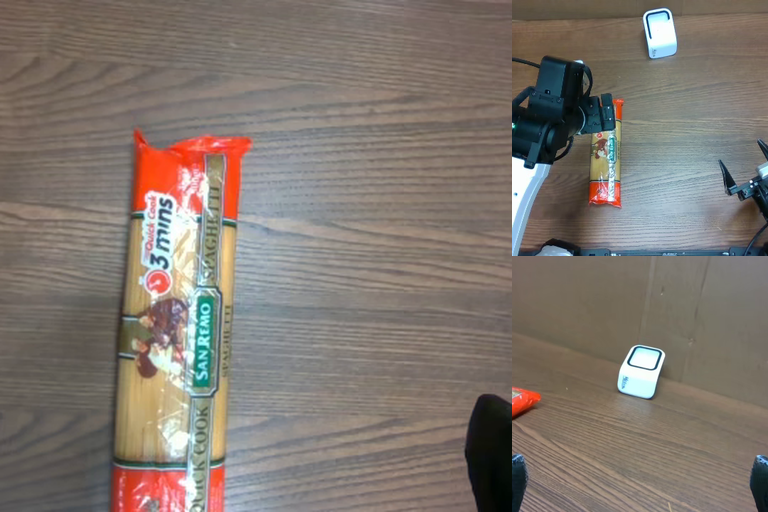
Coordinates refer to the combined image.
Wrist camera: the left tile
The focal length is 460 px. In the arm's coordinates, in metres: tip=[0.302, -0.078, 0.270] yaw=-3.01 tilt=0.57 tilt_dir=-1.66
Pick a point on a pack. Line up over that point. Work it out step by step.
Pack: at (181, 327)
Spot straight below the gripper: (174, 336)
Error right in the image ≈ 0.004 m
Error up in the image ≈ 0.006 m
Image right, in the arm's axes = (cos(yaw), sin(yaw)) = (cos(-3.01), sin(-3.01)) = (-0.991, -0.131)
Image up, in the arm's axes = (-sin(yaw), cos(yaw)) = (0.131, -0.991)
Move = error right * image right + error up * image up = 0.004 * (-0.991, -0.131) + 0.006 * (0.131, -0.991) = (-0.003, -0.006) m
Target = tip + move = (0.302, -0.078) + (-0.003, -0.006) = (0.299, -0.084) m
Length of the move = sqrt((-0.003)^2 + (-0.006)^2) = 0.007 m
Lined up to begin with (within 0.02 m)? 0.007 < 0.02, so yes
